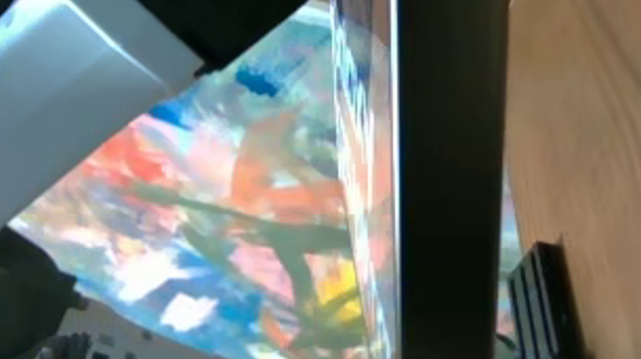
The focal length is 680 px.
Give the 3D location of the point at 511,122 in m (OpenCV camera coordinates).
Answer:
(0.206, -0.061, 0.712)

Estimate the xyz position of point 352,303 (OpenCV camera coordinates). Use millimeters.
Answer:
(68, 241, 1371)

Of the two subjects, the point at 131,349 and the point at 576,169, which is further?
the point at 576,169

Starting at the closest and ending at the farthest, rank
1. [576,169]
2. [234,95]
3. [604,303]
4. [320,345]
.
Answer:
[604,303], [576,169], [234,95], [320,345]

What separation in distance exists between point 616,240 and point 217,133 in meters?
0.689

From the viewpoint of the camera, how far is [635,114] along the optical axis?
48.7cm

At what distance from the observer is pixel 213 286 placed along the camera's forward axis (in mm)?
1356

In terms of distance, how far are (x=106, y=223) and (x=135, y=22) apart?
1.070 metres

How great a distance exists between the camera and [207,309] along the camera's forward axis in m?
1.406

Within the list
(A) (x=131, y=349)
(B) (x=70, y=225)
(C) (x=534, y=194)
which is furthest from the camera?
(B) (x=70, y=225)

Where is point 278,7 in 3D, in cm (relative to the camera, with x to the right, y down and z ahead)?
(-1.2, -5.1, 20.2)

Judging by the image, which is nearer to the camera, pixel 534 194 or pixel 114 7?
pixel 114 7

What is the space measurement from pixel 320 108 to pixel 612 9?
518 mm

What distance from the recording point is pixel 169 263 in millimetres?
1304

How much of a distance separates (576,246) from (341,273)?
2.611 feet

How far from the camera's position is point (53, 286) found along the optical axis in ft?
1.108

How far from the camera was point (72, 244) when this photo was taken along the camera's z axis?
127.6 cm

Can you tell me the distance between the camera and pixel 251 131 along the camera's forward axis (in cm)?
104.5

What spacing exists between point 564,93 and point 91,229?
2.940 ft

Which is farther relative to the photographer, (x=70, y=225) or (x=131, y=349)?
(x=70, y=225)

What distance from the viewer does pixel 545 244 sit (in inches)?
22.77

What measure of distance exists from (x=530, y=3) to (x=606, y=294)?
14.60 inches

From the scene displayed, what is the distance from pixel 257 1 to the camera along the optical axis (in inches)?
7.90
